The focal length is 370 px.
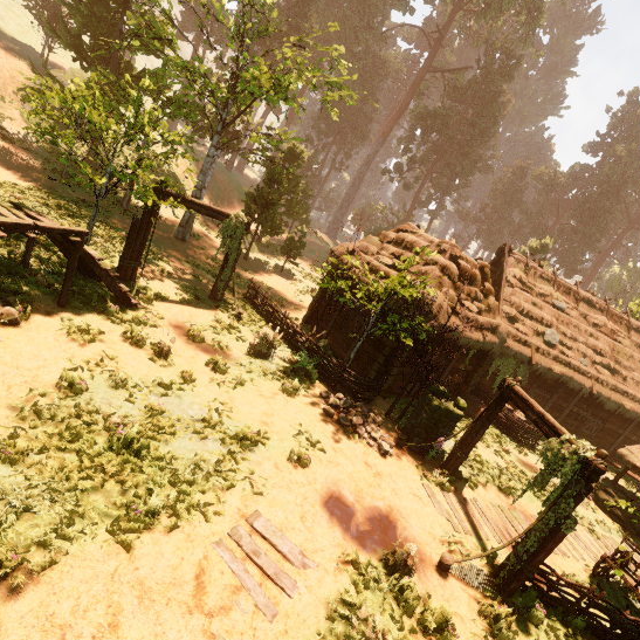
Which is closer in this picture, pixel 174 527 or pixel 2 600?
pixel 2 600

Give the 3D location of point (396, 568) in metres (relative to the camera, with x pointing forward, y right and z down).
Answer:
(6.94, 1.47, 4.81)

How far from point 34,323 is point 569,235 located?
60694mm

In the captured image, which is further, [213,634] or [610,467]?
[610,467]

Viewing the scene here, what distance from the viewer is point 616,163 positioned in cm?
5111

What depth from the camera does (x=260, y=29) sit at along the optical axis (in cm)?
1995

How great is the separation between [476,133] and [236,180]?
94.1 ft

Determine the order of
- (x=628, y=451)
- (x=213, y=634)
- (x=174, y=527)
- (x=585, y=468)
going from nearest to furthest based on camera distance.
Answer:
(x=213, y=634), (x=174, y=527), (x=585, y=468), (x=628, y=451)

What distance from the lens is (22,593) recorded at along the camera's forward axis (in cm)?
418

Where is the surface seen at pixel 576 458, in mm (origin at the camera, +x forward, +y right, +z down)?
(7289, 5229, 2829)

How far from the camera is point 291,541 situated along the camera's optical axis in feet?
21.5

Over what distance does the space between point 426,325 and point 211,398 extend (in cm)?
718

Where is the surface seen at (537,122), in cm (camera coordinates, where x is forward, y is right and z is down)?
(7681, 4443, -4003)

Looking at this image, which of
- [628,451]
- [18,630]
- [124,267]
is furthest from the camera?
[628,451]

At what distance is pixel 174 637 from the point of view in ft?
14.6

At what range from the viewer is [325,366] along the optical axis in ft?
43.7

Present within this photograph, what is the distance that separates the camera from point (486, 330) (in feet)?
52.2

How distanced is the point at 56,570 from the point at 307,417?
6800 mm

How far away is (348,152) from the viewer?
185 ft

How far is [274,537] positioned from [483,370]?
49.9ft

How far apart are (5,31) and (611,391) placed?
53765 millimetres

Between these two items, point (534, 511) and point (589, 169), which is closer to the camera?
point (534, 511)

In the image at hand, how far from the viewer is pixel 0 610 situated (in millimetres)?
4032
